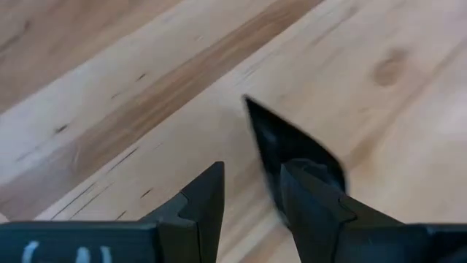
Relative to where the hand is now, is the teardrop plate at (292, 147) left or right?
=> Hmm, right.
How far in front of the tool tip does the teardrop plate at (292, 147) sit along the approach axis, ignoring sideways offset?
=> That'd be 1.6 cm.
